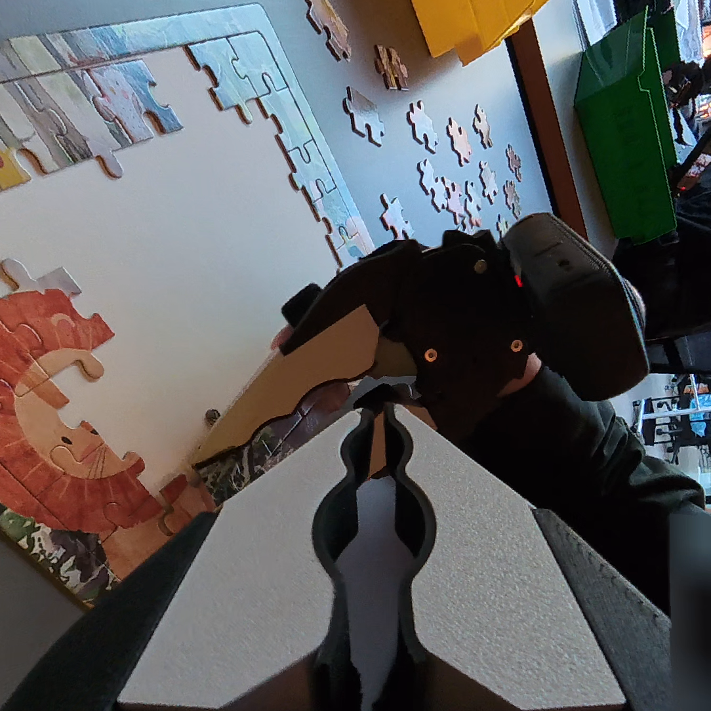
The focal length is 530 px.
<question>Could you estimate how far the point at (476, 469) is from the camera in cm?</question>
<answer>10.3 cm.</answer>
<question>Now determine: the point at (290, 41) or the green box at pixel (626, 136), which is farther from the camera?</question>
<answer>The green box at pixel (626, 136).</answer>
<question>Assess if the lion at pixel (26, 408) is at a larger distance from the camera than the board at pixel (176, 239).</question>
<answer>No.</answer>
